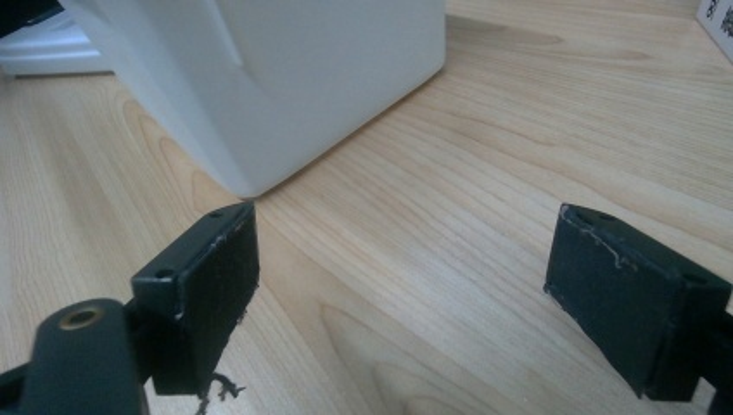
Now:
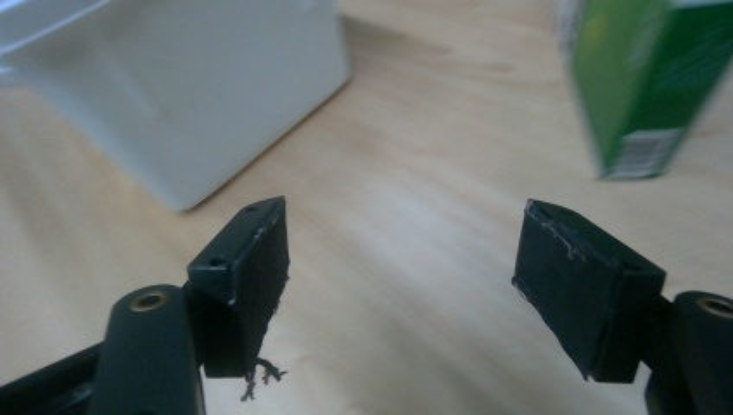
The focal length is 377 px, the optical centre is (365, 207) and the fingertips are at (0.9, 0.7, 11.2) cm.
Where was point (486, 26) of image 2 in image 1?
[603, 16]
